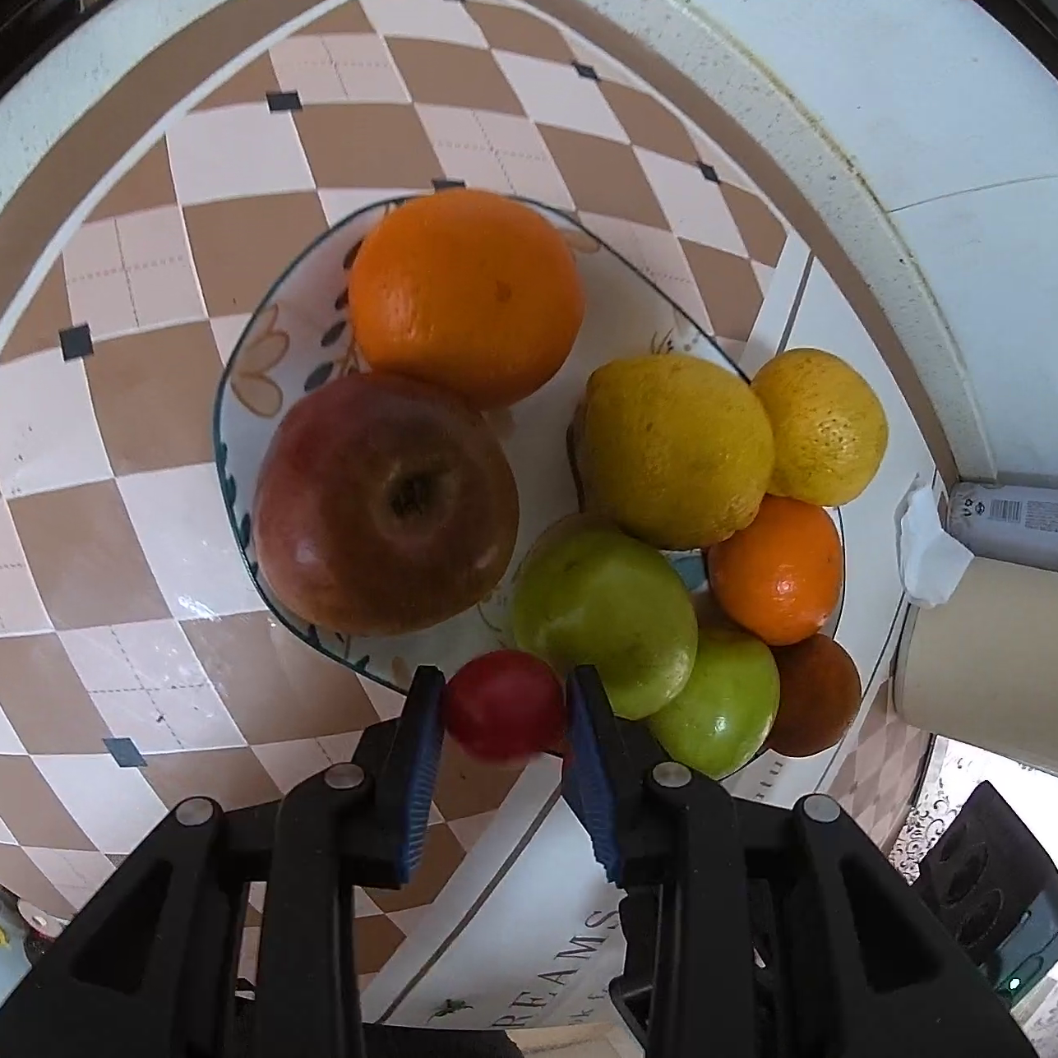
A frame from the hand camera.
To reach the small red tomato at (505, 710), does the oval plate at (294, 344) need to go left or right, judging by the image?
right
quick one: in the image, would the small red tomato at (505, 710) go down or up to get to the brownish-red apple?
up
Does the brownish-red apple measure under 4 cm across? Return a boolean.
false
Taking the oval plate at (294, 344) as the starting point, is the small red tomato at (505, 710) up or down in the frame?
down
